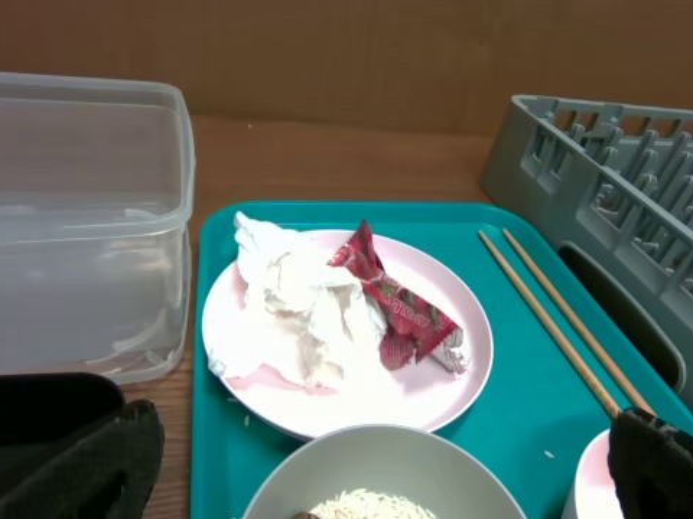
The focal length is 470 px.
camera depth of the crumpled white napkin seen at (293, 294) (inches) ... 11.8
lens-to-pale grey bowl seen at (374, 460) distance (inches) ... 8.5
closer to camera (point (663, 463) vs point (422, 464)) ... point (663, 463)
